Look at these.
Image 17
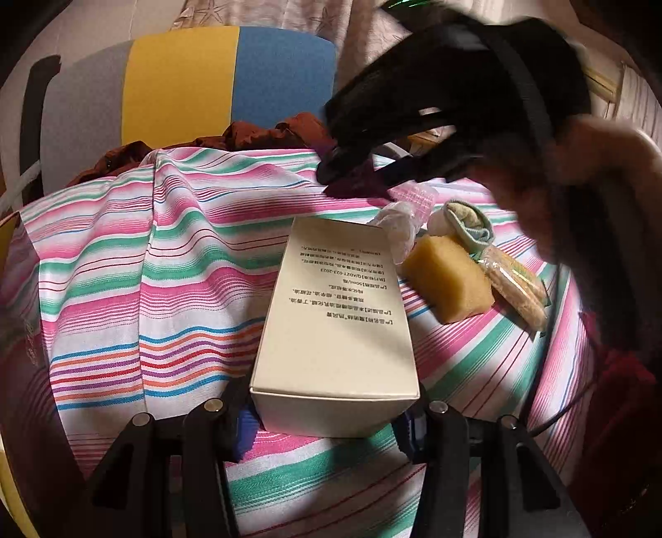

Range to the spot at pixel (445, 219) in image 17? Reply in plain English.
Estimated at 0.206 m.

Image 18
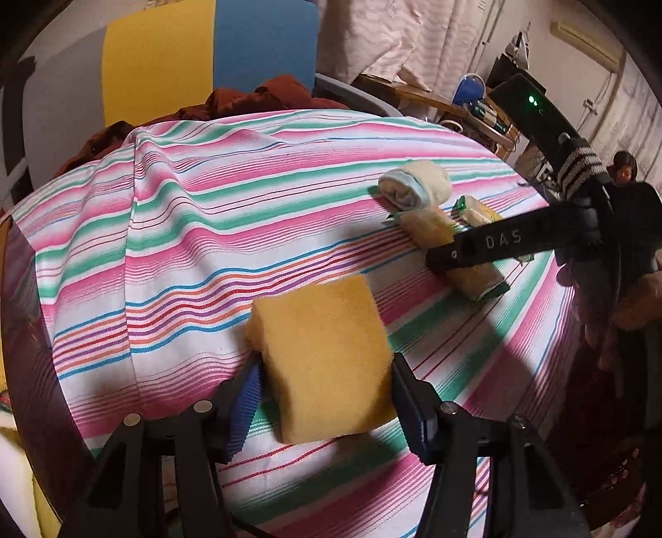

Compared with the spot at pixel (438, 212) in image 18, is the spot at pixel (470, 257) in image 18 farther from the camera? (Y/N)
N

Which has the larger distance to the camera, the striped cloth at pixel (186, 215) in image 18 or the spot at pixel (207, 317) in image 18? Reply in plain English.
I'd go with the striped cloth at pixel (186, 215) in image 18.

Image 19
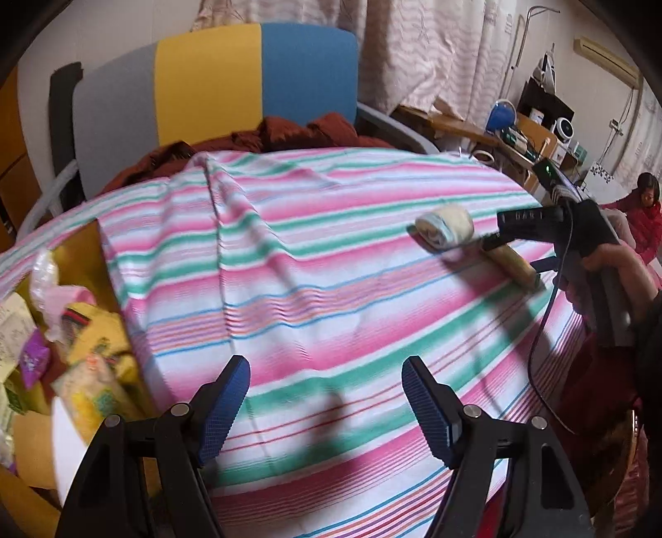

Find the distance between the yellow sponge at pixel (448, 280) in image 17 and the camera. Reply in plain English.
Roughly 0.168 m from the viewpoint.

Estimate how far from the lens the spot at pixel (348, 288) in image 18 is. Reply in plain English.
Depth: 0.114 m.

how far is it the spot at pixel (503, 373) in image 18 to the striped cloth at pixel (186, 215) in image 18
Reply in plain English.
Looks like 0.255 m.

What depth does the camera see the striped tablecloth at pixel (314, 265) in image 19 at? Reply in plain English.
Somewhere near 0.241 m.

